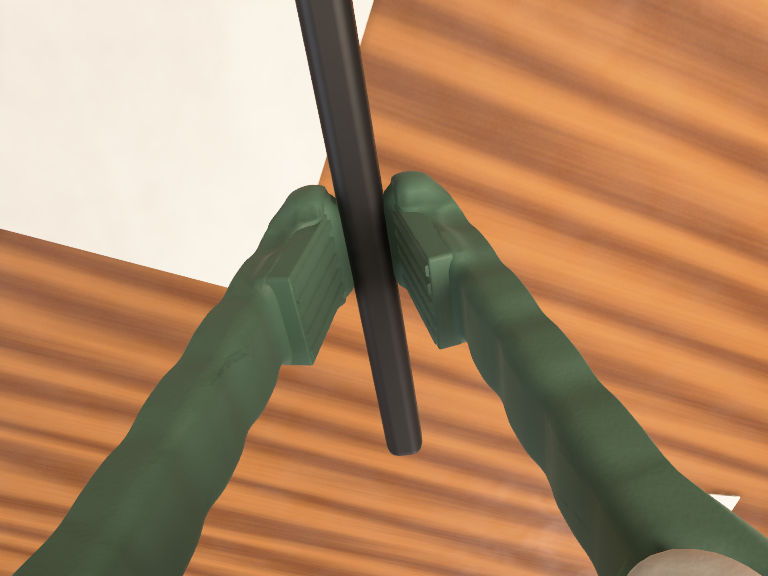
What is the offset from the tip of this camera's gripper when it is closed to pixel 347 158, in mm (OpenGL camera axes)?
(-4, 16, 23)

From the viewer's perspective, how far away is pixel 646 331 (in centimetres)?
51.1

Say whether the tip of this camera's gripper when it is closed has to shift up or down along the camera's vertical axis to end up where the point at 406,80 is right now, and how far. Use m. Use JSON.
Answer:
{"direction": "up", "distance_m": 0.115}

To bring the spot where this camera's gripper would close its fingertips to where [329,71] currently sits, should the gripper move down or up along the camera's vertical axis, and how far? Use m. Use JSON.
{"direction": "up", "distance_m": 0.033}

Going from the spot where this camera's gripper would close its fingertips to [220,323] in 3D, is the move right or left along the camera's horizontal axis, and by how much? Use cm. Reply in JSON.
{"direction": "left", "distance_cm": 2.9}

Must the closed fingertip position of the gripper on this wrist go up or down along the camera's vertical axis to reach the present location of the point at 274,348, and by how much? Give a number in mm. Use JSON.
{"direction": "down", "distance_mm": 29}

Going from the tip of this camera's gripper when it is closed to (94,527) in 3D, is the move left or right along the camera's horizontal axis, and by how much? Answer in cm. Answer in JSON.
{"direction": "left", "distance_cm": 3.7}

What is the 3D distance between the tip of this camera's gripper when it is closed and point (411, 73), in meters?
0.252

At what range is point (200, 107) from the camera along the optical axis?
404 mm

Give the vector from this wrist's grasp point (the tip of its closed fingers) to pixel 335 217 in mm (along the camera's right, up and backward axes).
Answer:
(-8, 3, 13)

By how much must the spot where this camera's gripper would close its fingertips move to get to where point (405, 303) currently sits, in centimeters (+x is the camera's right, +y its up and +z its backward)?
(2.1, -2.7, -31.6)

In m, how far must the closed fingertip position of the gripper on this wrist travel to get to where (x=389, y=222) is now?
0.014

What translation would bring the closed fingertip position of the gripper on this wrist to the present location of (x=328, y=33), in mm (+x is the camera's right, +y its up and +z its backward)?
(-8, 39, 39)

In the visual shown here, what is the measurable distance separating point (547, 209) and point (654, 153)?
0.257ft

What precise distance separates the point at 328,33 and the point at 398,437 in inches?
4.91

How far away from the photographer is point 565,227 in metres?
0.459

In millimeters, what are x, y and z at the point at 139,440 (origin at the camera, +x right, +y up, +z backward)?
(-40, -25, -105)

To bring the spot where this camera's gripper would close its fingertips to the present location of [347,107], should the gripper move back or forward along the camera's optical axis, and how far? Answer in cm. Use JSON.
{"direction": "back", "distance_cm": 3.0}

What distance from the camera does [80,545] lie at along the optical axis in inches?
3.45

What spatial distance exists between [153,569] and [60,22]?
1.233ft
